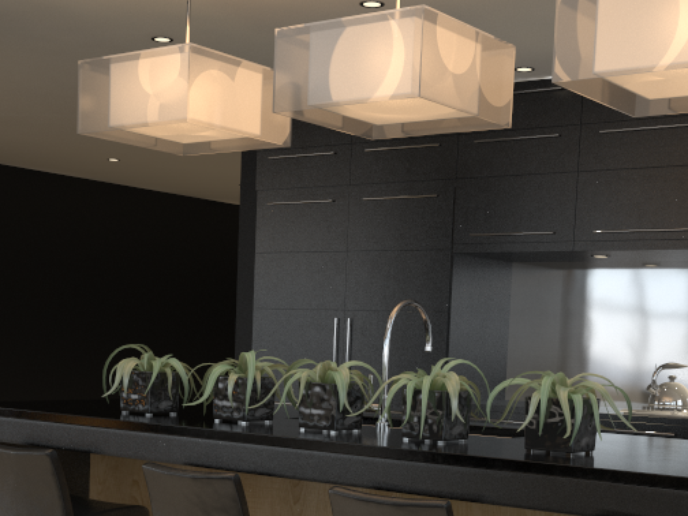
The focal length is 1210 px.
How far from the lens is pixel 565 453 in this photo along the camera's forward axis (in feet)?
10.3

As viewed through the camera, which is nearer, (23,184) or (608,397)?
(608,397)

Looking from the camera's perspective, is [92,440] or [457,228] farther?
[457,228]

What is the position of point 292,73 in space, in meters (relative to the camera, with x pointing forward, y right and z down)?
(3.85, -0.16, -0.56)

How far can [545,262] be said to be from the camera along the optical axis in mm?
7163

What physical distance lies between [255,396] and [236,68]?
117 cm

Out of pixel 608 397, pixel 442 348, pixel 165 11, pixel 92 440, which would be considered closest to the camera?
pixel 608 397

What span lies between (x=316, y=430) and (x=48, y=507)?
0.96 m

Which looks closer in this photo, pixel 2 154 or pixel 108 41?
pixel 108 41

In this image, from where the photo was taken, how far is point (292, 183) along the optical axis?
743 centimetres

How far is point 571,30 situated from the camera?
10.8 ft

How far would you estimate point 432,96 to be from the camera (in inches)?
143

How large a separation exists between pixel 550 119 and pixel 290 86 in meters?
2.88

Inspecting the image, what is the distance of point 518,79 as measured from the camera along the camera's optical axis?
6.58 metres

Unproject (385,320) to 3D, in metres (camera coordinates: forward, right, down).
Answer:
(6.96, 0.24, 0.36)

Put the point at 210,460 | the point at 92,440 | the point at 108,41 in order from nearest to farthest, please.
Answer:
the point at 210,460 < the point at 92,440 < the point at 108,41

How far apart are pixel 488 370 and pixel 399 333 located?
60cm

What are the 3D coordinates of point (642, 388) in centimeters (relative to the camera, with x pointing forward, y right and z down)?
(674, 166, 72)

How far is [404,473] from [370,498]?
0.47 feet

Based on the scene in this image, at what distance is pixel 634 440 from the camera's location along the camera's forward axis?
12.4ft

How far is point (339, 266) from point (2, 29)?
2328mm

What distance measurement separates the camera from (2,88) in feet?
23.8

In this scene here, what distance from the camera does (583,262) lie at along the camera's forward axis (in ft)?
23.0
